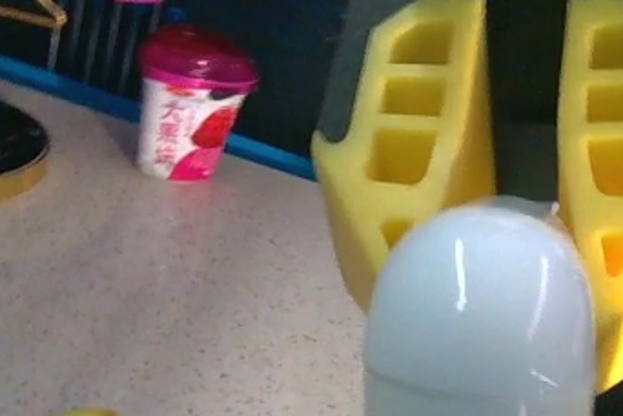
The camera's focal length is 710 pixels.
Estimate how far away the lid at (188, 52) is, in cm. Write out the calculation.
True size ≈ 8.7 cm
Opposite edges: (144, 43), (254, 66)
Size in the image = √((254 − 144)² + (66 − 43)²) = 112 px
Depth = focal length × true size / size in the image = 710 × 8.7 / 112 = 55.2 cm
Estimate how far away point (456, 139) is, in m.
0.12
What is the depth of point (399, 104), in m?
0.13
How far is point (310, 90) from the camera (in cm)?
70.9
